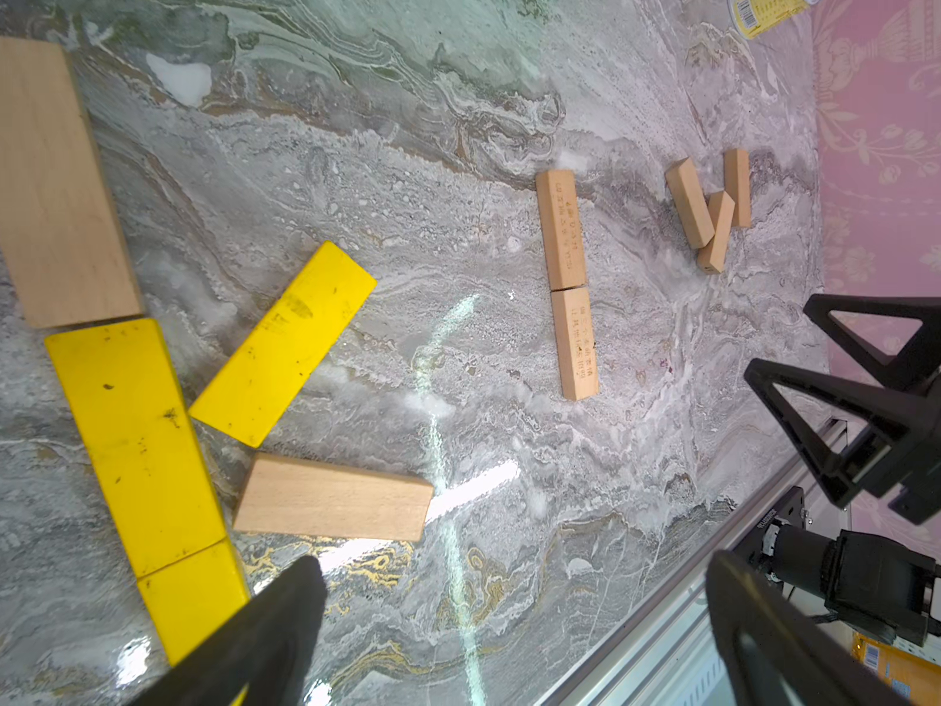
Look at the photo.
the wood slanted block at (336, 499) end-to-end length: 9 cm.
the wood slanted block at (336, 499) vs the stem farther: The wood slanted block.
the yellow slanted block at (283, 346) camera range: 18 cm.
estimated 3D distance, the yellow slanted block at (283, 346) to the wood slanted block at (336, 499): 7 cm.
